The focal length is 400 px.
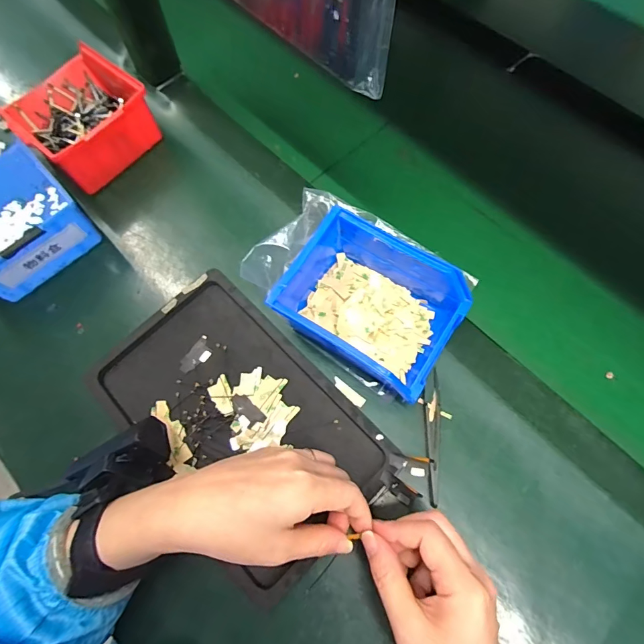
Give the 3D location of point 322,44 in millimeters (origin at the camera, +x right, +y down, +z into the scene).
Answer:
(0, -191, 273)

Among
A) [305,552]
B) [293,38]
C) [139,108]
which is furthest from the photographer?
[139,108]

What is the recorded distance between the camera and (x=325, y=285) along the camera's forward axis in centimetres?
37.8

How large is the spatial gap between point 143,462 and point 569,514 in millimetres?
334

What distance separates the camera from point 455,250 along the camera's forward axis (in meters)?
0.42

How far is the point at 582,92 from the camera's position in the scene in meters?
0.52

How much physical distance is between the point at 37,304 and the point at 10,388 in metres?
0.10

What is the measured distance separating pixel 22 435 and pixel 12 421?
0.63 inches

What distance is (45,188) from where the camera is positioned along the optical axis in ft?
1.56

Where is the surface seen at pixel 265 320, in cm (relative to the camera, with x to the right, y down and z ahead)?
(-5.2, -0.1, 36.6)

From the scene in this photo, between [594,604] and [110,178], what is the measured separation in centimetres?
63.5

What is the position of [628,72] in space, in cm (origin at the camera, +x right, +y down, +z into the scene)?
(45.9, -37.5, 60.1)

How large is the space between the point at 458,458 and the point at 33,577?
313mm

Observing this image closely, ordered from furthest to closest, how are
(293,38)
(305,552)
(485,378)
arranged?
(485,378) > (293,38) > (305,552)

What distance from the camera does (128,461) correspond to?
11.23 inches

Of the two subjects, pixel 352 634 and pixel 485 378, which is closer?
pixel 352 634

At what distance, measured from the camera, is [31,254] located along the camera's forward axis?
0.39 meters

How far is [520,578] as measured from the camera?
0.31 metres

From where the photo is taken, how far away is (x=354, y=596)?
30.7 cm

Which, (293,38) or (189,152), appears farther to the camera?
(189,152)

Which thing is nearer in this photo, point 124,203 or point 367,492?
point 367,492

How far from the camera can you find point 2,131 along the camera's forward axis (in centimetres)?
53.8

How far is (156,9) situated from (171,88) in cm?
8.1
